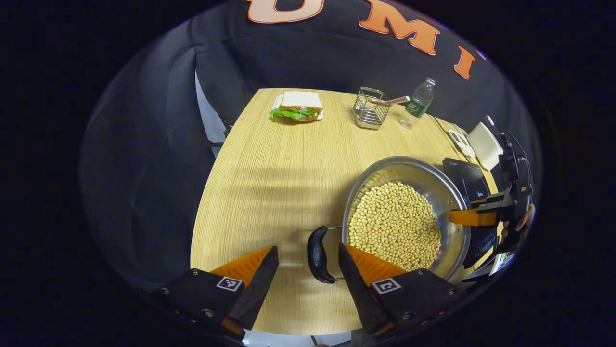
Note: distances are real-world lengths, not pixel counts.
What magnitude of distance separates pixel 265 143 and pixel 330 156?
14.6 centimetres

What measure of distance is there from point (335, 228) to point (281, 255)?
3.76 inches

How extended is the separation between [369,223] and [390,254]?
0.240 ft

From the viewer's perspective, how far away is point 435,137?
42.7 cm

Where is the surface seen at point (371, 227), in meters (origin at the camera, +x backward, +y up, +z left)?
(-0.220, -0.093, -0.102)

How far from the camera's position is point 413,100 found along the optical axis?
33.2 centimetres

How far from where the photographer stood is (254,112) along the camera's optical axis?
15.63 inches

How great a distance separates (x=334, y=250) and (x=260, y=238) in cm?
11.7

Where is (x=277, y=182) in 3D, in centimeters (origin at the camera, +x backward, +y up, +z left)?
(-27.5, -1.3, 5.4)

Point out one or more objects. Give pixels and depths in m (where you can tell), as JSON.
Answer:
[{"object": "pale wooden desk", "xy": [269, 183], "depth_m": 0.272}, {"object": "wire basket", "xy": [369, 108]}, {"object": "plate", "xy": [278, 103]}]

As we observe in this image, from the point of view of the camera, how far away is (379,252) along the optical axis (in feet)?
0.640

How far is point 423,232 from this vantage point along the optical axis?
0.212m

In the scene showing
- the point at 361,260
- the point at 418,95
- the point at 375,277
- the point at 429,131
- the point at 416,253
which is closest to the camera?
the point at 375,277

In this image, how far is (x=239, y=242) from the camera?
207mm

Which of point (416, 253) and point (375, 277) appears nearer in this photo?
point (375, 277)

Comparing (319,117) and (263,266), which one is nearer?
(263,266)

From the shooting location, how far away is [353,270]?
0.091 metres

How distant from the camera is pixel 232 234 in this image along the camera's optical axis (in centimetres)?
21.2
